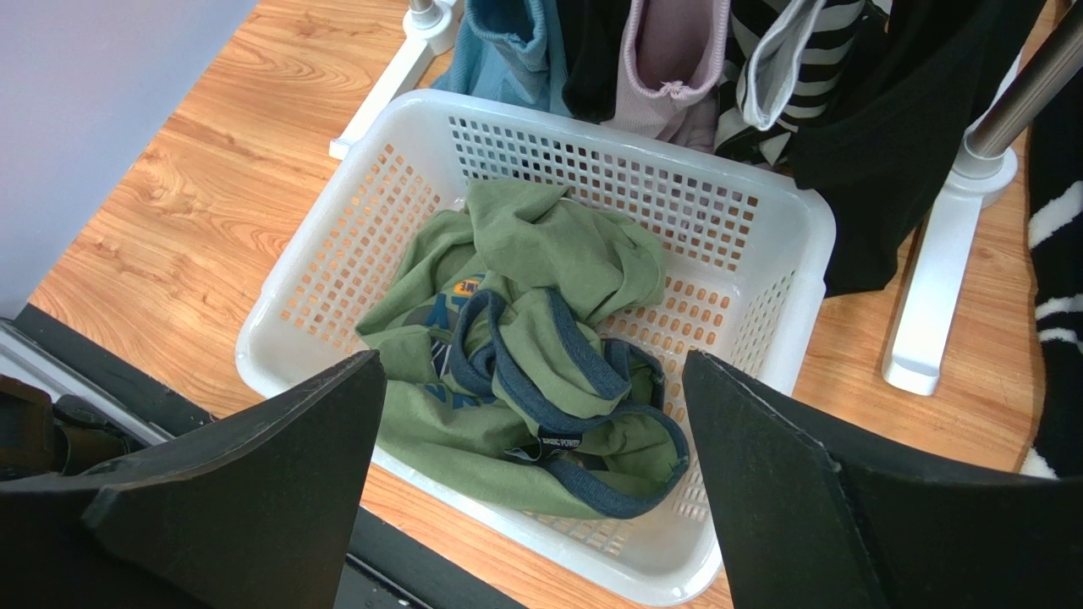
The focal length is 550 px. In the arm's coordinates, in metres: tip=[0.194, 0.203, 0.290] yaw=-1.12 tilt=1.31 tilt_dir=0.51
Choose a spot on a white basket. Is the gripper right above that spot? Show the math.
White basket: at (814, 241)
Going straight down, the gripper lands at: (609, 468)
Gap right in the picture: about 0.134 m
Gap up in the picture: about 0.120 m
Picture right, in the arm's axes = (cos(yaw), sin(yaw)) = (cos(-1.12), sin(-1.12)) = (0.436, -0.900)
Picture up, in the arm's axes = (-sin(yaw), cos(yaw)) = (0.900, 0.436)
Move = gap right * picture right + gap up * picture up = 0.134 * (0.436, -0.900) + 0.120 * (0.900, 0.436) = (0.166, -0.068) m
Target = tip + move = (0.194, 0.203) + (0.166, -0.068) = (0.360, 0.135) m
Distance to move = sqrt(0.166^2 + (-0.068)^2) = 0.179 m
Lined up (within 0.02 m)? 0.179 >= 0.02, so no
